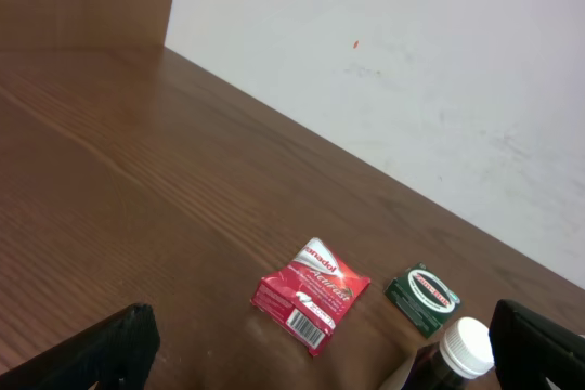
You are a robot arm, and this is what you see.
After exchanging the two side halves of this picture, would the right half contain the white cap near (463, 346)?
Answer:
no
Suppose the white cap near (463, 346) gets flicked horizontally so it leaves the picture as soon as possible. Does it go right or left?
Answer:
right
